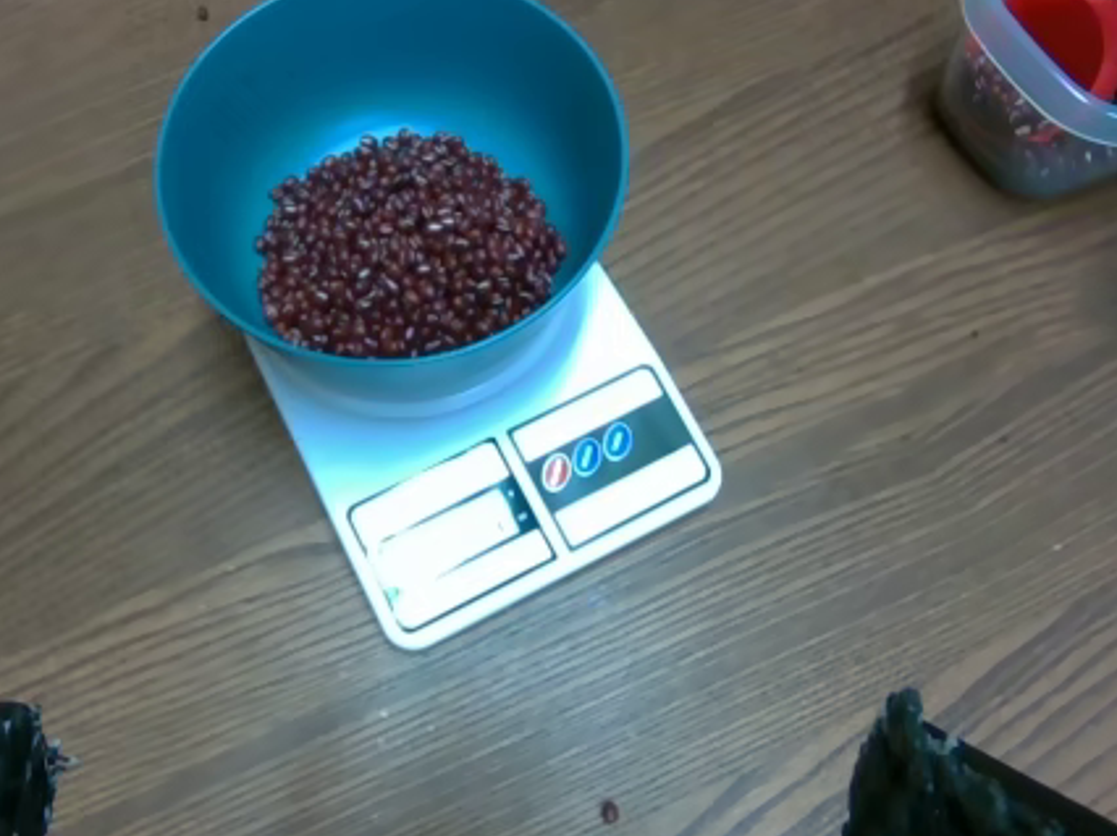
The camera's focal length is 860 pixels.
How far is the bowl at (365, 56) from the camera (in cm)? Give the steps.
Real span ≈ 16.3 cm
Edges: (216, 41), (566, 295)
Span in the image = √((566 - 216)² + (295 - 41)²) = 432 px
Distance from the camera = focal length · real span / span in the image = 860 · 16.3 / 432 = 32.4 cm
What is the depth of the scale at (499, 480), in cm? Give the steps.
Real span ≈ 15.2 cm
Edges: (323, 503), (647, 341)
Span in the image = √((647 - 323)² + (503 - 341)²) = 362 px
Distance from the camera = focal length · real span / span in the image = 860 · 15.2 / 362 = 36.1 cm
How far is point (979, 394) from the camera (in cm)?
37.6
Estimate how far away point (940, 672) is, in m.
0.34
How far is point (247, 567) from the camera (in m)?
0.36
